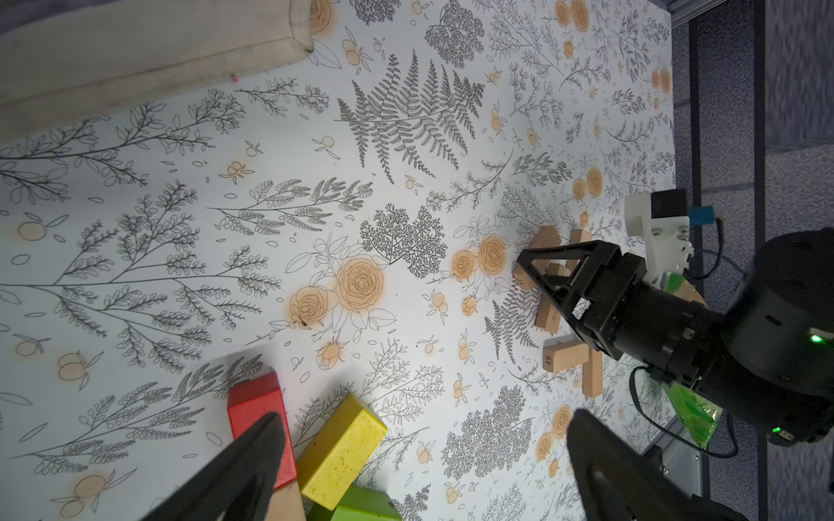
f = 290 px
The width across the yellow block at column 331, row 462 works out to 3.9 centimeters.
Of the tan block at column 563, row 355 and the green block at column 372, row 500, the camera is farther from the tan block.
